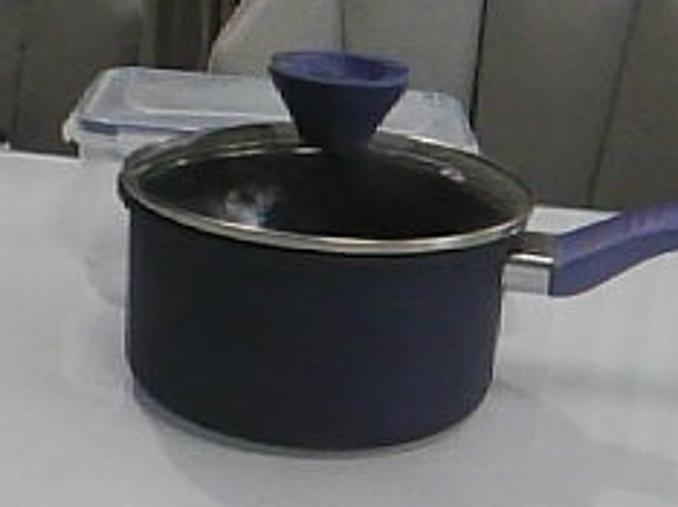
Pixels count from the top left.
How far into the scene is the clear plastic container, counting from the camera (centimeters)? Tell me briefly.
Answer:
Approximately 77.5 centimeters.
